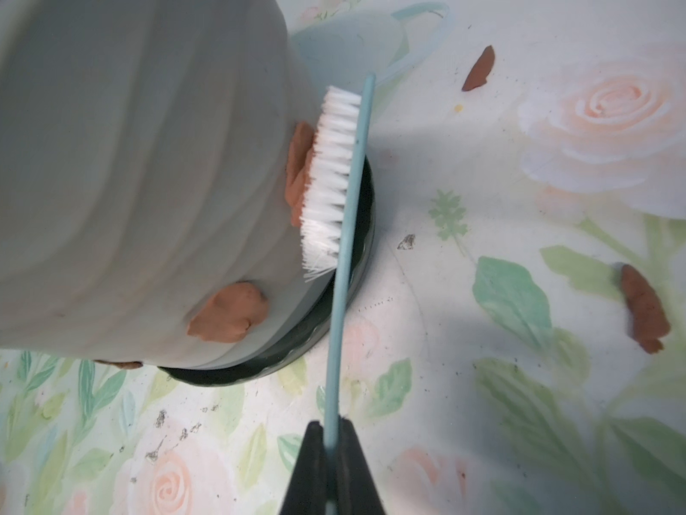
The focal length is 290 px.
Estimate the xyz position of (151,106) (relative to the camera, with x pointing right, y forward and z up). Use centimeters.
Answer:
(-5.1, 7.4, 3.7)

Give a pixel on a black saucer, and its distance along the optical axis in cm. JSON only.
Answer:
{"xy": [289, 350], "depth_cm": 17.6}

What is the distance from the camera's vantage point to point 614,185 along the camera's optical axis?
0.17 meters

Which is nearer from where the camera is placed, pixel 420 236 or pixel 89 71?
pixel 89 71

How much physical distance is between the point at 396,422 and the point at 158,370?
0.20 meters

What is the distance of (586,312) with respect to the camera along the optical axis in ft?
0.50

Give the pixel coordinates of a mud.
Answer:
[295, 178]

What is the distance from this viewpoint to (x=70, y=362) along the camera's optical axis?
0.892 feet

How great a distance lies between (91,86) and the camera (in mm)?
64

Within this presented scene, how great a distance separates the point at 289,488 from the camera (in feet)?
0.21

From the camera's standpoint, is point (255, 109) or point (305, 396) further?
point (305, 396)

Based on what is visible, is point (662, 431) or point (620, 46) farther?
point (620, 46)

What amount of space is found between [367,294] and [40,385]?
1.184 feet

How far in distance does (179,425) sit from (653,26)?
400mm

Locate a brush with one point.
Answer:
[334, 178]

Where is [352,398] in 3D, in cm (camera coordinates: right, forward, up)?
(0.5, 17.1, -7.8)

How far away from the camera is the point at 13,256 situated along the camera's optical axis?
65mm

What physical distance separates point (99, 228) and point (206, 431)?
17.4 centimetres

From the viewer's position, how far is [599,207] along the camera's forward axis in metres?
0.17

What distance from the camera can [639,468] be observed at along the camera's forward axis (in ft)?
0.42
